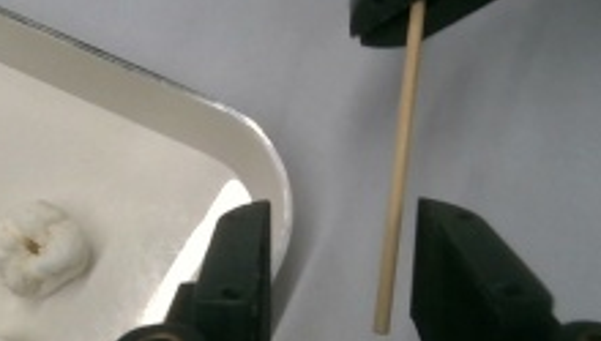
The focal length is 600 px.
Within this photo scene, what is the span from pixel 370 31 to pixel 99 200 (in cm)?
8.1

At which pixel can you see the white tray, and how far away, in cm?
[271,162], 14.4 cm

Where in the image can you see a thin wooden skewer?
(400, 162)

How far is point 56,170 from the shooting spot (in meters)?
0.16

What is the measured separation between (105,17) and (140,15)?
11 millimetres

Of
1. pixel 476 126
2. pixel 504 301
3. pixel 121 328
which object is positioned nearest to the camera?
pixel 504 301

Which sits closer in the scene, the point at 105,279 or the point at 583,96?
the point at 105,279

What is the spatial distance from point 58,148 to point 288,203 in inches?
2.64

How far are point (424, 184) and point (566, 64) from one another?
0.06 metres

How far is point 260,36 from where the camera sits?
17.7 cm

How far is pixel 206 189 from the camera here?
0.16 metres

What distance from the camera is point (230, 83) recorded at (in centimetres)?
17.1

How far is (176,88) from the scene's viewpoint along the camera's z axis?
0.15m

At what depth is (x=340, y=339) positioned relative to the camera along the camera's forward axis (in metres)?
0.15

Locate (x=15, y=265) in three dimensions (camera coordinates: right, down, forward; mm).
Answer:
(-68, 23, 137)

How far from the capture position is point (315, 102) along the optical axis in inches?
6.68

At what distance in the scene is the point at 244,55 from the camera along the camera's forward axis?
175 mm

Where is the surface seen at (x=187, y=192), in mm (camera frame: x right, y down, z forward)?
(-30, 6, 156)

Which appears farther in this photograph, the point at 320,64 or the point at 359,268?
the point at 320,64
